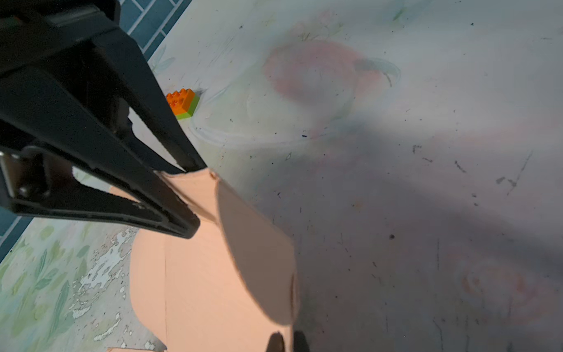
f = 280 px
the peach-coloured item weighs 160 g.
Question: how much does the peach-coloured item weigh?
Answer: it weighs 160 g.

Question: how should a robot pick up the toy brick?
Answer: pinch it by opposite sides

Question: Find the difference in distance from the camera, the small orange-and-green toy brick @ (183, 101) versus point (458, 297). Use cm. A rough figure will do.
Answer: 24

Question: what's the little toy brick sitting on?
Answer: the toy brick is on a pale, stained surface.

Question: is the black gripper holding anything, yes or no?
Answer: yes

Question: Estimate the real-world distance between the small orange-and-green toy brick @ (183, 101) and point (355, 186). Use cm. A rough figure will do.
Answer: 28

